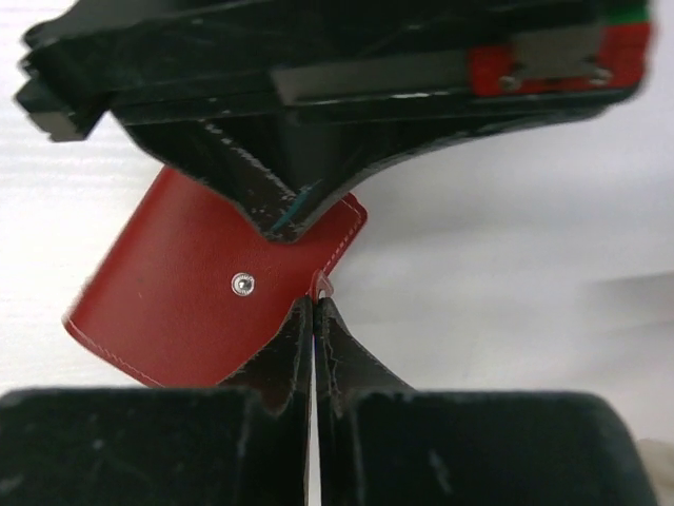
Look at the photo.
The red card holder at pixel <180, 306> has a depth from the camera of 16.6 centimetres.
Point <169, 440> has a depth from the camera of 3.1 centimetres.
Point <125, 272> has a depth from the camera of 16.4 centimetres.
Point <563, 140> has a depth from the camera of 22.5 centimetres.
